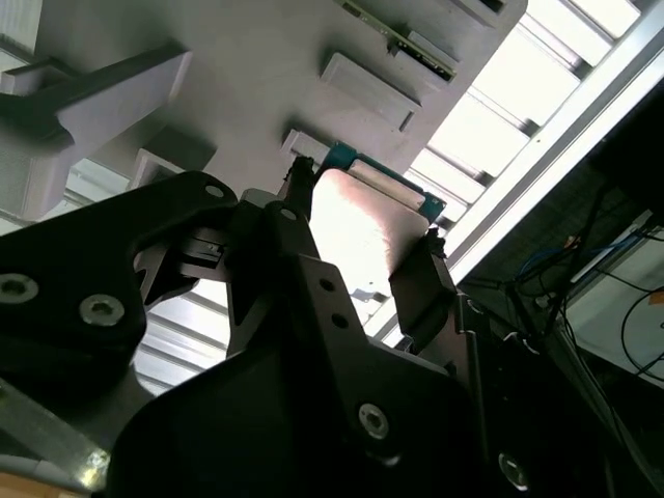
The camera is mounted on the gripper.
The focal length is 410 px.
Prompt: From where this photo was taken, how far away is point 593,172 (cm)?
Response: 114 cm

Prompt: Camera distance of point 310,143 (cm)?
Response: 24 cm

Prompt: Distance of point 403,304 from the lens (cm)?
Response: 14 cm

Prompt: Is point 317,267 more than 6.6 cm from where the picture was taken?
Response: yes

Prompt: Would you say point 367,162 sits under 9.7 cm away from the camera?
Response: no

